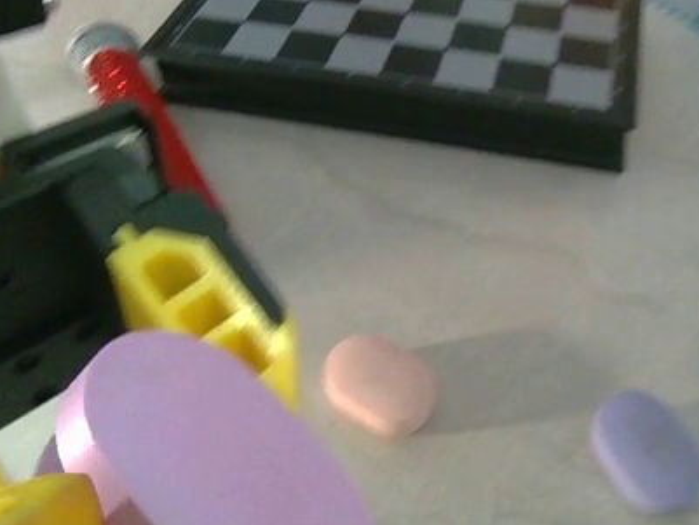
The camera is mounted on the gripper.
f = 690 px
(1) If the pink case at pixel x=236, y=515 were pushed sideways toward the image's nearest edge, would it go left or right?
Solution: Left
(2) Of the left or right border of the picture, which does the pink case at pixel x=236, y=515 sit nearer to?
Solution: Left
